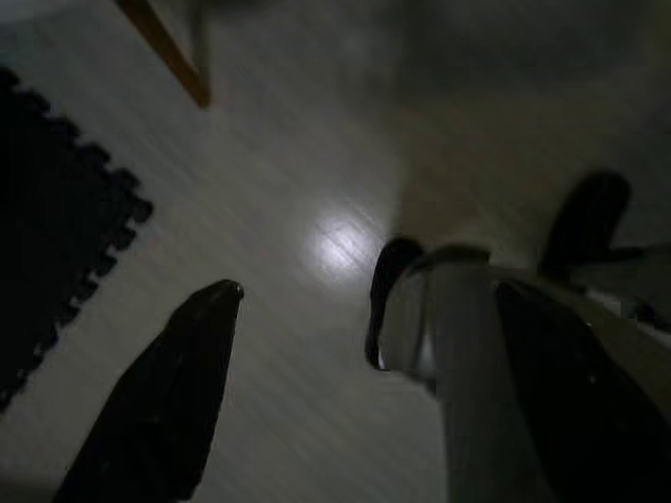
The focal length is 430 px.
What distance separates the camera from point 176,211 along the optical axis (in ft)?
1.97

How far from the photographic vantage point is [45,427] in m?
0.66

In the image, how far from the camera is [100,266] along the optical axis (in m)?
0.61

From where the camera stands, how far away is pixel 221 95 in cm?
57.6

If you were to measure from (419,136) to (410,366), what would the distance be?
401 millimetres

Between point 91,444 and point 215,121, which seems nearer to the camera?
point 91,444

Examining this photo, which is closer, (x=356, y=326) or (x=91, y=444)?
(x=91, y=444)

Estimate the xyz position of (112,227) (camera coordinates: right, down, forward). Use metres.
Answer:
(-0.317, -0.032, 0.594)

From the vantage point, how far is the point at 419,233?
23.53 inches

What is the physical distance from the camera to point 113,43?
1.846 feet

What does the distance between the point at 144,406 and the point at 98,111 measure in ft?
2.08

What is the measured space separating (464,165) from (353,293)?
0.782ft

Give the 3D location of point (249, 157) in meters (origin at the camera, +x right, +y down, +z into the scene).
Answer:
(-0.123, -0.128, 0.584)

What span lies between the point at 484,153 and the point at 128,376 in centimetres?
58.0

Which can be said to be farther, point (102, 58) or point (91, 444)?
point (102, 58)

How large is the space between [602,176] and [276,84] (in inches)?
17.92

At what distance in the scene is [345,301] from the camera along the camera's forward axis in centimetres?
62.3

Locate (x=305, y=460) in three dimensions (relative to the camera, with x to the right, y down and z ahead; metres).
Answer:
(-0.051, 0.320, 0.647)

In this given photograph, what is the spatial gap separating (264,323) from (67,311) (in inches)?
11.26

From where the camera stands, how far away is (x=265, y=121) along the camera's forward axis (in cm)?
57.9

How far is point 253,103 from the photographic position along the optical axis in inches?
22.78
